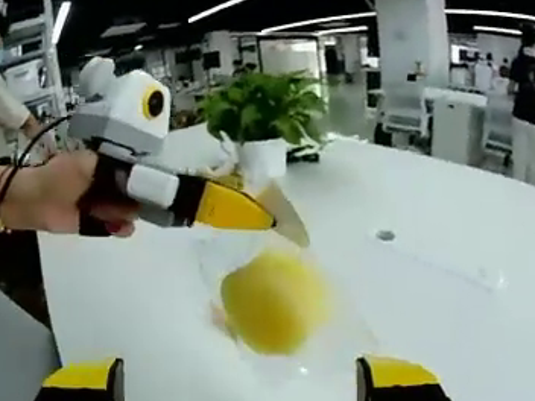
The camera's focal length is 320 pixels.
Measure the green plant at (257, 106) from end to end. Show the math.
Real size: about 35.1 cm
Edges: (202, 105), (326, 109)
Size in pixels = sqrt((326 - 202)^2 + (109 - 105)^2) = 124 px
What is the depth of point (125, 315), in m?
0.49
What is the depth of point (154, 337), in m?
0.44
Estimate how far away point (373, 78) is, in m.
4.85
